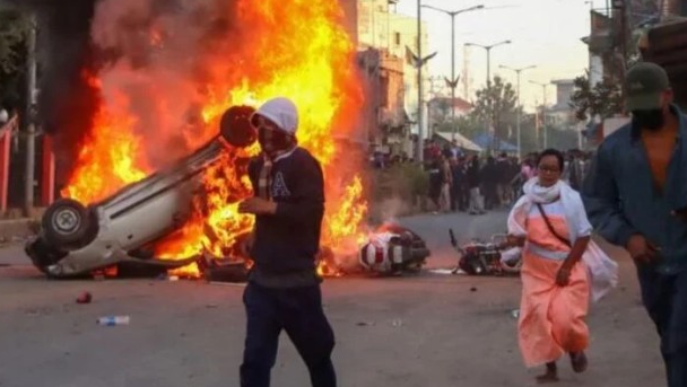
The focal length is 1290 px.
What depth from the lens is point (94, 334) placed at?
11195 mm

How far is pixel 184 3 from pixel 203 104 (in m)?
1.88

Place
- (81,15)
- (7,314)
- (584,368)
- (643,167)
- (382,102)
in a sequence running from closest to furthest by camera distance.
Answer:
(643,167) → (584,368) → (7,314) → (81,15) → (382,102)

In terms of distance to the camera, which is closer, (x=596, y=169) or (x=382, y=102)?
(x=596, y=169)

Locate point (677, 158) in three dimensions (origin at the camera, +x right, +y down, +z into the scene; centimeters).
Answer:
(145, -15, 560)

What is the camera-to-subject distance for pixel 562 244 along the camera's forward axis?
8636mm

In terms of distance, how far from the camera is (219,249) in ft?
53.9

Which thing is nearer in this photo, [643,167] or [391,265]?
[643,167]

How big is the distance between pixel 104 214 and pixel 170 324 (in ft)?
15.8

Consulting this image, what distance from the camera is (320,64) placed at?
56.1ft

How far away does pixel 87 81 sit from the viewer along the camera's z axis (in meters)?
19.9

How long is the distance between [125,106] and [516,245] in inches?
423

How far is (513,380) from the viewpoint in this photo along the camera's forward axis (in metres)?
8.63

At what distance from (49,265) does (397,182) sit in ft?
72.8

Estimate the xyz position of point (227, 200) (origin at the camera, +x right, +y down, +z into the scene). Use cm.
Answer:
(-147, 9, 1636)

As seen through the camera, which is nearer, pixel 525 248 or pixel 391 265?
pixel 525 248

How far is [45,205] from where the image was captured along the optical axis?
32.5 metres

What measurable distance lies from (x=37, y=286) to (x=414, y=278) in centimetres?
476

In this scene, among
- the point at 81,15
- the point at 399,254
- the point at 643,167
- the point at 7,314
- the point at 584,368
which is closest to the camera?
the point at 643,167

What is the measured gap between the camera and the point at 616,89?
38.5 metres

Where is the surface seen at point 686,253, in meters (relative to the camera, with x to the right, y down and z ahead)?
(1.48, 0.26, 5.56)

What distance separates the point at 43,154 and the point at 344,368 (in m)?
24.8

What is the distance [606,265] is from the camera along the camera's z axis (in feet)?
29.6
